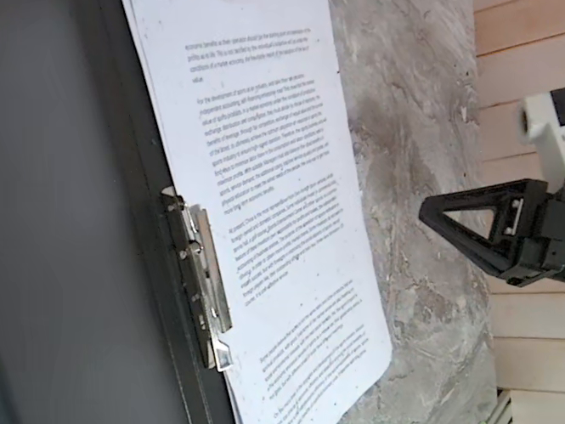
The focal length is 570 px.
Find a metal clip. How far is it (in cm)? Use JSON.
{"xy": [191, 224], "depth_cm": 31.5}
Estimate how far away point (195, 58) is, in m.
0.323
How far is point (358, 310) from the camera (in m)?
0.480
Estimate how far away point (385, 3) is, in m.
0.534
